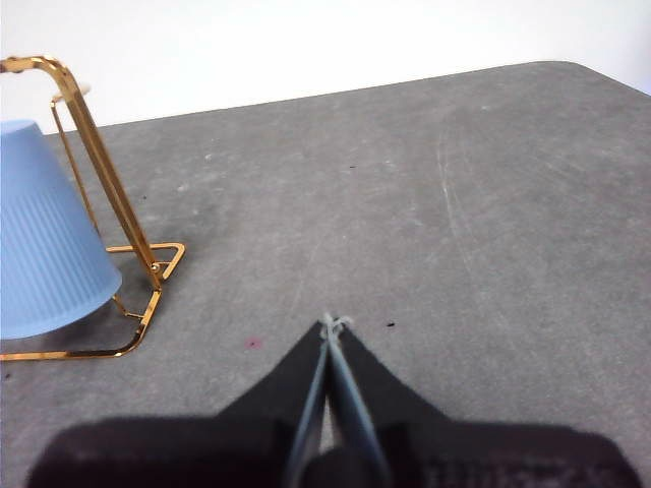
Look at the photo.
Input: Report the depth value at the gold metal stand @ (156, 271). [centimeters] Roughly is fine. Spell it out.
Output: Thirty-four centimetres.
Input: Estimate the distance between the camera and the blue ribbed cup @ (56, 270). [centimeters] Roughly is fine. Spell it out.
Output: Twenty-six centimetres.
